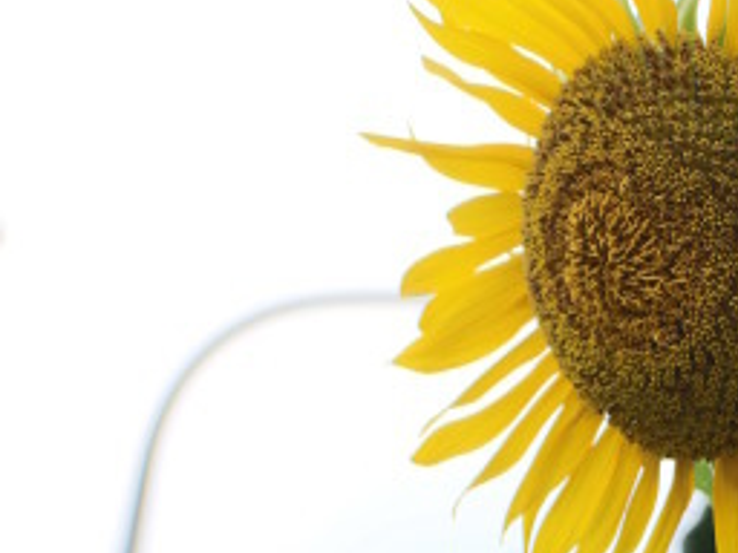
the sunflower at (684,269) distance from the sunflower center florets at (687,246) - 0.6 cm
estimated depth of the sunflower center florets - 69.0 cm
